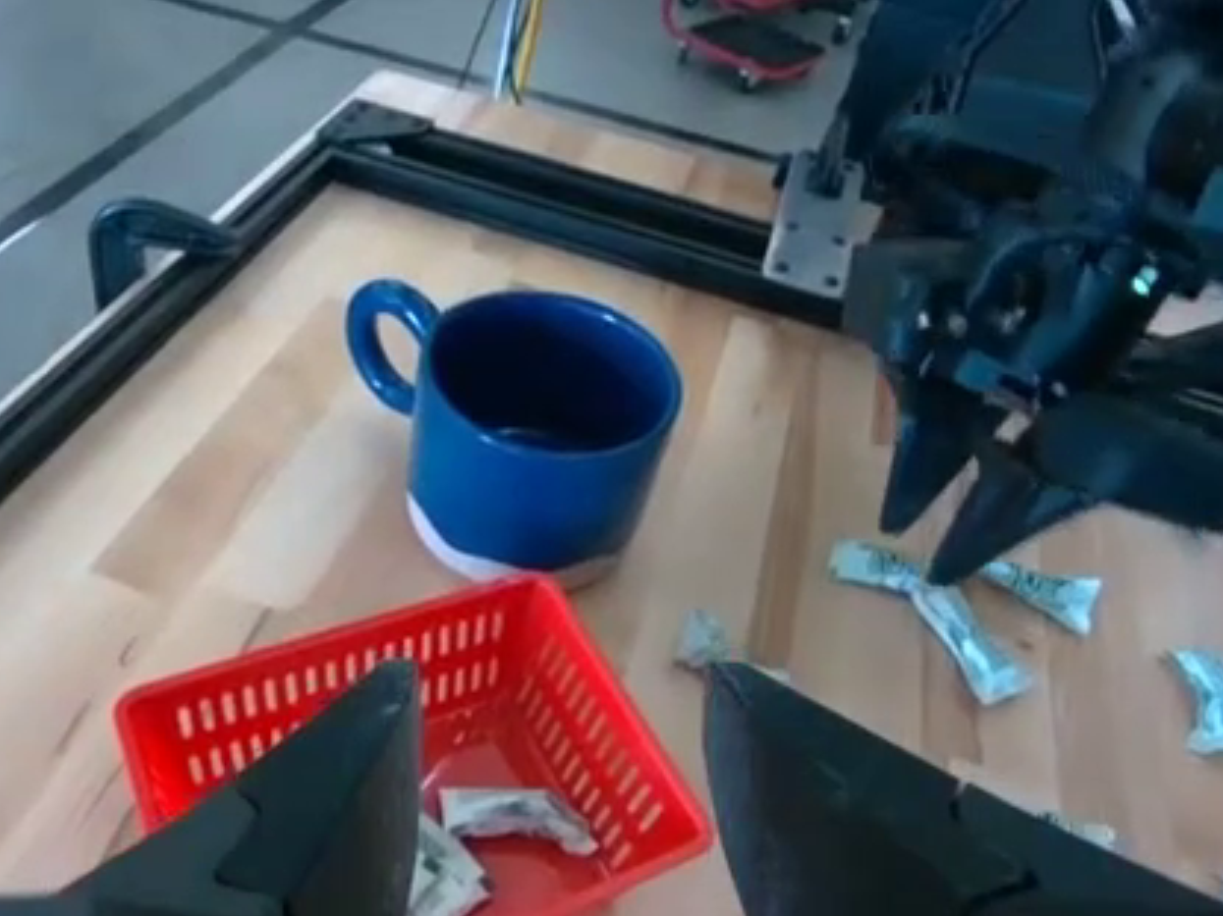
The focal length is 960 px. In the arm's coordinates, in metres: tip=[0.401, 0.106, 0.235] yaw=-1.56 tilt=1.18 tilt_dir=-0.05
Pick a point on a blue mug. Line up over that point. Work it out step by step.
Blue mug: at (540, 399)
Going straight down, the gripper lands: below the picture
Gap right in the picture ≈ 0.038 m
Gap up in the picture ≈ 0.297 m
Picture right, in the arm's axes = (cos(yaw), sin(yaw)) = (cos(-1.56), sin(-1.56)) = (0.011, -1.000)
Picture up, in the arm's axes = (-sin(yaw), cos(yaw)) = (1.000, 0.011)
Move = gap right × picture right + gap up × picture up = 0.038 × (0.011, -1.000) + 0.297 × (1.000, 0.011) = (0.297, -0.035) m
Target = tip + move = (0.401, 0.106) + (0.297, -0.035) = (0.698, 0.071) m
Distance to move = √(0.297² + (-0.035)²) = 0.299 m
Lined up before moving (within 0.02 m)? 0.299 ≥ 0.02, so no
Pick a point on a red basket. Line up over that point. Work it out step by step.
Red basket: at (534, 723)
Going straight down, the gripper lands: below the picture
Gap right in the picture ≈ 0.036 m
Gap up in the picture ≈ 0.148 m
Picture right, in the arm's axes = (cos(yaw), sin(yaw)) = (cos(-1.56), sin(-1.56)) = (0.011, -1.000)
Picture up, in the arm's axes = (-sin(yaw), cos(yaw)) = (1.000, 0.011)
Move = gap right × picture right + gap up × picture up = 0.036 × (0.011, -1.000) + 0.148 × (1.000, 0.011) = (0.148, -0.034) m
Target = tip + move = (0.401, 0.106) + (0.148, -0.034) = (0.549, 0.072) m
Distance to move = √(0.148² + (-0.034)²) = 0.152 m
Lined up before moving (within 0.02 m)? 0.152 ≥ 0.02, so no
